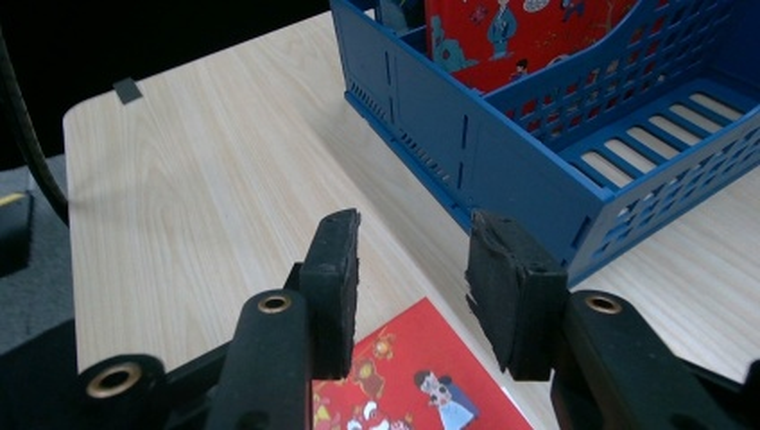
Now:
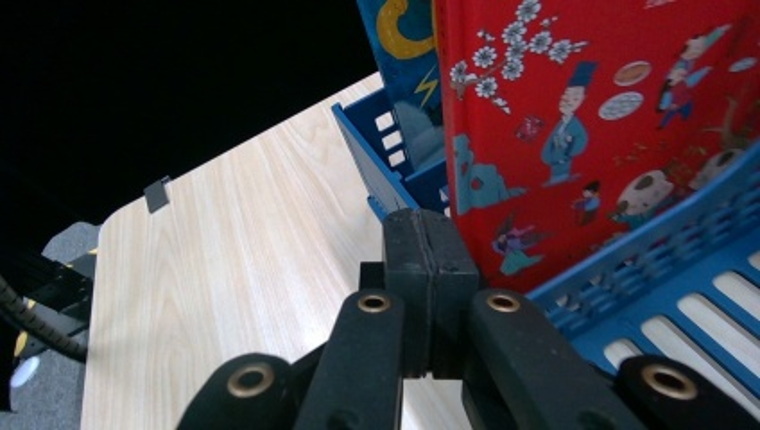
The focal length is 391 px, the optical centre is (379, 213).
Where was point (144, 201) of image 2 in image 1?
[114, 94]
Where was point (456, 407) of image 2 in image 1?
[424, 224]
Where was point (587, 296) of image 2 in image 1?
[525, 120]
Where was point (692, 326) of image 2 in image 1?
[590, 168]
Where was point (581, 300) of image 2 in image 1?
[521, 123]
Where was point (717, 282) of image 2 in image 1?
[607, 144]
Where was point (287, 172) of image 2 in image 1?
[266, 75]
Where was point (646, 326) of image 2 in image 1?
hidden
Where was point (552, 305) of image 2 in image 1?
[504, 114]
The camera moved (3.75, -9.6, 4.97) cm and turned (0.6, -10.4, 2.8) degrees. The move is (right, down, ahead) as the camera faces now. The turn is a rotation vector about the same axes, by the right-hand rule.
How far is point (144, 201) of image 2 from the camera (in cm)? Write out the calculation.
In image 1: (114, 94)
Lens distortion: small
Corrected for the turn = (114, 94) rotated by (-0.6, 10.4, -2.8) degrees = (203, 120)
Parallax in y = 120 - 201 = -81 px
Pixels from centre = 120 - 213 = -93 px
Depth = (focal length * move down - pixels from centre * move ahead) / parallax = (391 * (-9.6) - (-93) * 4.97) / (-81) = (-3753.6 - (-462.21)) / (-81) = -3291.39 / (-81) = 40.6 cm
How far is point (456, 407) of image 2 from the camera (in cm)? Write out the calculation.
In image 1: (424, 224)
Lens distortion: small
Corrected for the turn = (424, 224) rotated by (-0.6, 10.4, -2.8) degrees = (499, 225)
Parallax in y = 225 - 407 = -182 px
Pixels from centre = 225 - 213 = 12 px
Depth = (focal length * move down - pixels from centre * move ahead) / parallax = (391 * (-9.6) - 12 * 4.97) / (-182) = (-3753.6 - 59.64) / (-182) = -3813.24 / (-182) = 21.0 cm
